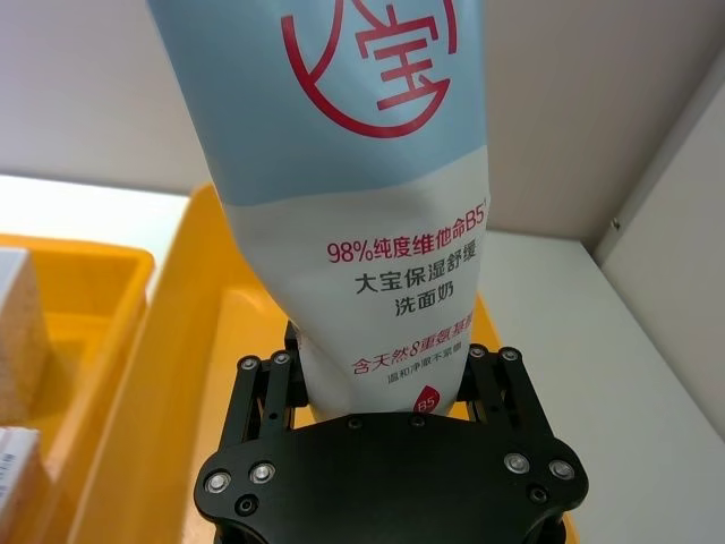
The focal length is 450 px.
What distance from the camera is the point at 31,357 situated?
273 mm

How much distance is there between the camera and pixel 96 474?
168 millimetres

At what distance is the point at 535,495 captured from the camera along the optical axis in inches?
3.97

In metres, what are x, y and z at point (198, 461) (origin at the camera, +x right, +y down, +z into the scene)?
(-0.106, 0.123, 0.284)

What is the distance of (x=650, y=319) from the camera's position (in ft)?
1.383

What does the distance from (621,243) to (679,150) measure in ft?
0.365

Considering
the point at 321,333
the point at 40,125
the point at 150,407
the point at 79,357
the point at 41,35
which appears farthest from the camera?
the point at 40,125

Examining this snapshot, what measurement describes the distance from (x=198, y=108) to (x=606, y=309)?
1.528 feet

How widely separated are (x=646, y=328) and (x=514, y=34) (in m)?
0.302

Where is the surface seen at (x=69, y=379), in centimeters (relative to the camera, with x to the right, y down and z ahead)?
(-20.2, 7.5, 30.2)

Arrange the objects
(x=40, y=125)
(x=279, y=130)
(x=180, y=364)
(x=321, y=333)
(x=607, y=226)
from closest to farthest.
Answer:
(x=279, y=130)
(x=321, y=333)
(x=180, y=364)
(x=40, y=125)
(x=607, y=226)

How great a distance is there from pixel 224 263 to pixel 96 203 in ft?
0.620

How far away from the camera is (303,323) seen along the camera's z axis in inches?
4.31

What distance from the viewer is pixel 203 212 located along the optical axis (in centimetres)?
31.8

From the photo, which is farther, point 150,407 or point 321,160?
point 150,407

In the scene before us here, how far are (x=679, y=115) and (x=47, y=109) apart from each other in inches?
24.06

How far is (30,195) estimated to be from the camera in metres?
0.434

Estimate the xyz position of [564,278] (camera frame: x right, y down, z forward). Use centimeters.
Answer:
(21.6, 0.9, 47.8)

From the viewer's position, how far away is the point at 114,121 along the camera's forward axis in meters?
0.439

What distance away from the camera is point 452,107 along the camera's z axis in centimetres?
9.0

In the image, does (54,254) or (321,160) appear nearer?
(321,160)

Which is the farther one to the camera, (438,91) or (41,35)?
(41,35)

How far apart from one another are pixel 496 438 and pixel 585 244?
0.485 metres
